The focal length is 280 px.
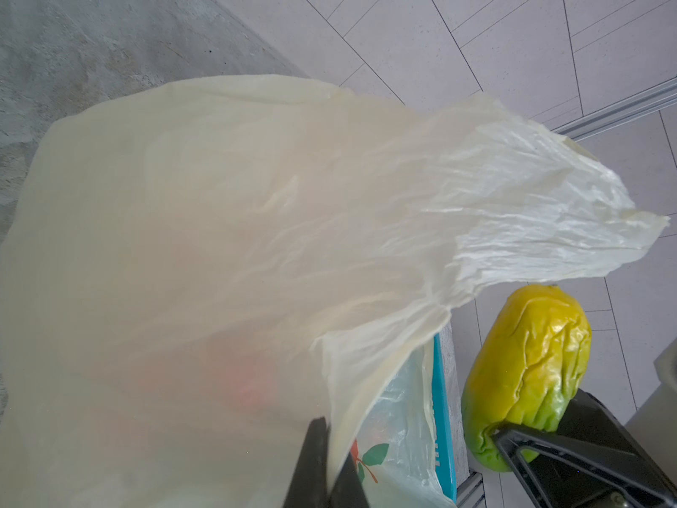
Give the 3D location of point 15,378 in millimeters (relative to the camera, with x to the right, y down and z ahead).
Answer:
(-215, 77, 175)

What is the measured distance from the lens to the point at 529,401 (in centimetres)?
16.4

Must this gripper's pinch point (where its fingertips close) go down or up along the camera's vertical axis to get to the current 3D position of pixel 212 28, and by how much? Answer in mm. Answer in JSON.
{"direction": "up", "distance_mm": 319}

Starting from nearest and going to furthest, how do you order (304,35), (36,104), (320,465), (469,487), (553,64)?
(320,465), (36,104), (304,35), (553,64), (469,487)

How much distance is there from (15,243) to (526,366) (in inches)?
13.44

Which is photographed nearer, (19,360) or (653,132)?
(19,360)

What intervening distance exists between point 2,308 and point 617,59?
890 mm

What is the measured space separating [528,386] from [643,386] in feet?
2.34

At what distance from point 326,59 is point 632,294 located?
0.77m

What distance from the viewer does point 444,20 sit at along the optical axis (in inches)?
17.68

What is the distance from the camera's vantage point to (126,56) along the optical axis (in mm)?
274

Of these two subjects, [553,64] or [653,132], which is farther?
[653,132]

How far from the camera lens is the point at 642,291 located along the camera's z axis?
631 mm

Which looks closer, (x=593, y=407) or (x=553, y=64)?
(x=593, y=407)

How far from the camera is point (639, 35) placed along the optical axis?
50.5 centimetres

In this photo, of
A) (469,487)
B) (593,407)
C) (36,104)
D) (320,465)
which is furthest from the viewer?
(469,487)

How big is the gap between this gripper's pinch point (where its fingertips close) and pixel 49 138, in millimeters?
293

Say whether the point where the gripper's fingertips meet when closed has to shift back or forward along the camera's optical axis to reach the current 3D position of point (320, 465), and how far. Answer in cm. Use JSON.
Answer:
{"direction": "back", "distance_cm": 2.3}

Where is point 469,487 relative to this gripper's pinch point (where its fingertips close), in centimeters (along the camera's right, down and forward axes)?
(30.8, 45.1, 56.1)

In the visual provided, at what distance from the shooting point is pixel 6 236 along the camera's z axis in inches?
7.45

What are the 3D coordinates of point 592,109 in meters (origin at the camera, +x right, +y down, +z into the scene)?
(0.552, -0.294, 0.658)

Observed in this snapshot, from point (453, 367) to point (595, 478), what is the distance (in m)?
0.62

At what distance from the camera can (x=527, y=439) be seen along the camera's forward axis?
16.7cm

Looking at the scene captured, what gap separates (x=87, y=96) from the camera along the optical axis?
9.58 inches

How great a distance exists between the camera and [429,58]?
508 millimetres

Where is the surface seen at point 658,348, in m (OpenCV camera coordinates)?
(0.652, 0.181, 0.606)

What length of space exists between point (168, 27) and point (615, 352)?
3.156ft
